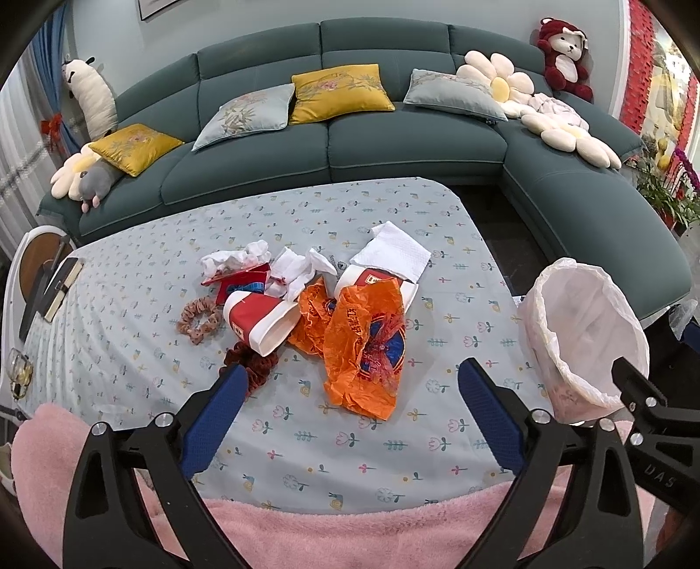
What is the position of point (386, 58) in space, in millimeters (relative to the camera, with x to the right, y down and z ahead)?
(185, -1163, 1019)

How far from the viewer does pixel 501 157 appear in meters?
0.848

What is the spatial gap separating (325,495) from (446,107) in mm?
1209

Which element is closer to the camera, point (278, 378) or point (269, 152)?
point (278, 378)

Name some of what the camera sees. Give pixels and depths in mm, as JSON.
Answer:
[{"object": "red wrapper", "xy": [243, 285], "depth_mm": 366}, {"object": "white napkin", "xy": [392, 256], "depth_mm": 382}, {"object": "dark red scrunchie", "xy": [252, 363], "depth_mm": 289}, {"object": "pink scrunchie", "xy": [197, 317], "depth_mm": 363}, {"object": "orange plastic bag", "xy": [363, 346], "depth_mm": 283}]

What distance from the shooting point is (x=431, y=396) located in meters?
0.273

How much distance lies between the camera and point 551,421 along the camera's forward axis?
0.061 metres

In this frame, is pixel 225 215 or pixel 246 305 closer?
pixel 246 305

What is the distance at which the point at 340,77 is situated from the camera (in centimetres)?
92.5

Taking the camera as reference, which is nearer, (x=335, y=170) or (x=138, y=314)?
(x=138, y=314)

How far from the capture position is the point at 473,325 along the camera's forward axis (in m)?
0.323

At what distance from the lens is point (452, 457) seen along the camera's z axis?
227 millimetres

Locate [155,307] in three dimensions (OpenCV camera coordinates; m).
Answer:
(-0.338, 0.040, 0.378)

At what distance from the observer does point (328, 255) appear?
0.419 metres

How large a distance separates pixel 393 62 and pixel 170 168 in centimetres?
119.8

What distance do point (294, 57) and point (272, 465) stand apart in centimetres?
160.6

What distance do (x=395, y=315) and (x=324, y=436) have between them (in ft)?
0.499

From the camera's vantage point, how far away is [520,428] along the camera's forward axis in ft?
0.210
